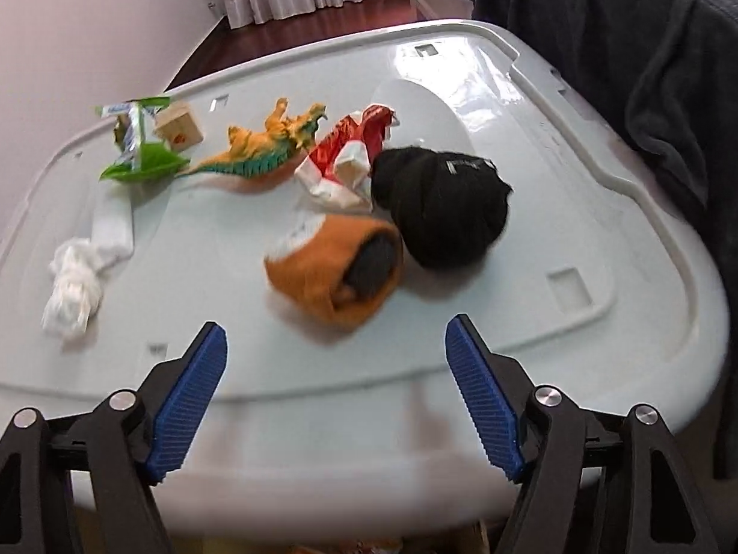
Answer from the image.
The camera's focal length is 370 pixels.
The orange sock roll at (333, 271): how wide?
Maybe 5.3 centimeters.
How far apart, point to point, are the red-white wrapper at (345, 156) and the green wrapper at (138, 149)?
Roughly 18.8 centimeters in a straight line.
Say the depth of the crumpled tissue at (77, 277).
That's 20.8 centimeters.
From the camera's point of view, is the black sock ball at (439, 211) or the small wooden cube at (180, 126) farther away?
The small wooden cube is further.
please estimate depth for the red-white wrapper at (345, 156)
Looks like 19.8 centimeters.
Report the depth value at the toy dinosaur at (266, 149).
25.4 centimeters or so.
